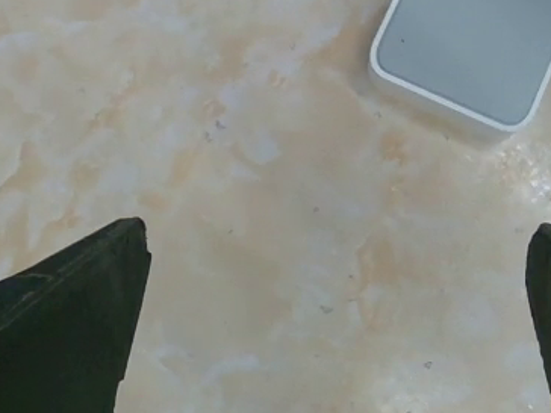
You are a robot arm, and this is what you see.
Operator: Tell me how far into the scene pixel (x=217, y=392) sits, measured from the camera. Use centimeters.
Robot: Maybe 26.9 centimeters.
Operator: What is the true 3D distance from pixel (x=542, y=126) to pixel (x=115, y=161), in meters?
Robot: Around 0.181 meters, point to point.
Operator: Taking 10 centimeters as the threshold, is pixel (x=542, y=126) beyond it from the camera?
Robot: yes
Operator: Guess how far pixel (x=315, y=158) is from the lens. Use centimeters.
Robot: That's 27.4 centimeters.
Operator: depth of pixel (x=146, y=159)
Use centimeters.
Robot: Depth: 28.0 centimeters.
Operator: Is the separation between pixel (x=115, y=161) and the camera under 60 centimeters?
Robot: yes
